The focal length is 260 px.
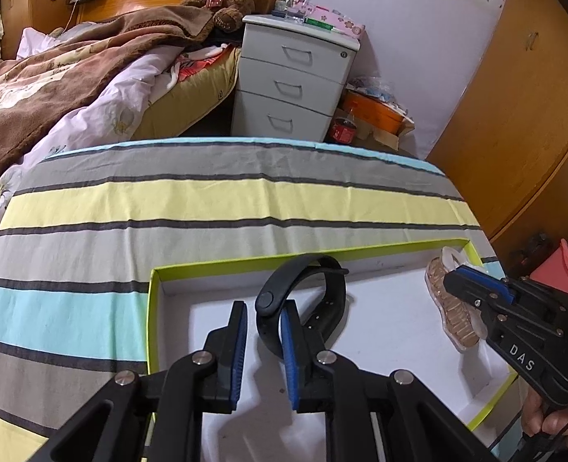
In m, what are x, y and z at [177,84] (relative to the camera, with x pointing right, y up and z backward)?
(-0.294, 0.425, -0.593)

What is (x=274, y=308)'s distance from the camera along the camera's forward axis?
0.346 feet

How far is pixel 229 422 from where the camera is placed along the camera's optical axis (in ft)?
0.352

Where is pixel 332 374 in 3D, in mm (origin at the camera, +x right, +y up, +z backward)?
(15, -42, -65)

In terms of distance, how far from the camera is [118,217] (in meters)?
0.168

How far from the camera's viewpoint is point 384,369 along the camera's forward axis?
147 mm

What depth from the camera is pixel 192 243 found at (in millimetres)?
172

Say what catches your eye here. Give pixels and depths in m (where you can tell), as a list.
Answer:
- wooden wardrobe [514, 115]
- black wristband [308, 301]: 0.164 m
- brown blanket [39, 95]
- striped cloth [225, 202]: 0.203 m
- orange box [374, 111]: 1.016 m

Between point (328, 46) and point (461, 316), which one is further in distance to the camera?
point (328, 46)

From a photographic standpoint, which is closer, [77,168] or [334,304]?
[334,304]

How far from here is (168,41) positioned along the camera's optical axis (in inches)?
21.13

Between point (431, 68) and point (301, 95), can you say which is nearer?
point (301, 95)

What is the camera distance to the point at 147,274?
14.8 centimetres

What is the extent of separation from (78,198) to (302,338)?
0.213 metres

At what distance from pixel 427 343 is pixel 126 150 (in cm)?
32.9

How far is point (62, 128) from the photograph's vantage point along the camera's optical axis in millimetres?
284

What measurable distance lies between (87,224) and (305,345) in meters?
0.184

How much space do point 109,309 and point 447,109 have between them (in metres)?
1.549
